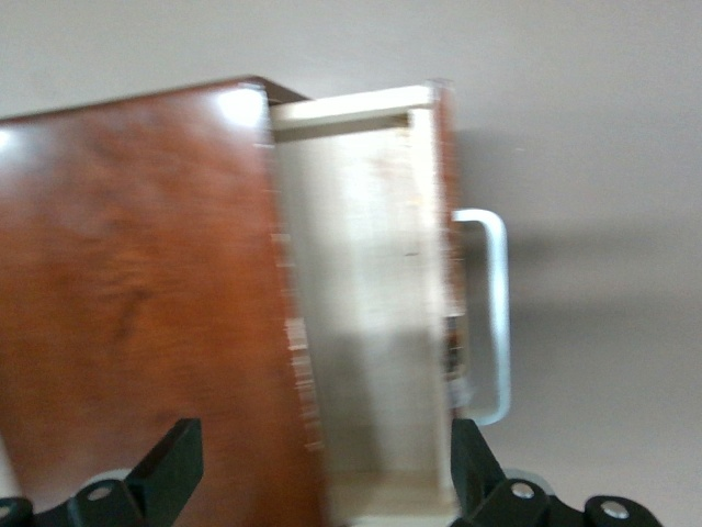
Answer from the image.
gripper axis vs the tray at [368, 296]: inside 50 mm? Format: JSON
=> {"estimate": true}
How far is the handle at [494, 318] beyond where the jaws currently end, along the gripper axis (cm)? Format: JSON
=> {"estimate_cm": 29.0}
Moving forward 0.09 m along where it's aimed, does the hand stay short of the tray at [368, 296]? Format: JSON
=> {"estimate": true}
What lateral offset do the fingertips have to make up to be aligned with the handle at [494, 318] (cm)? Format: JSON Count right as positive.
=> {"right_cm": 15.9}
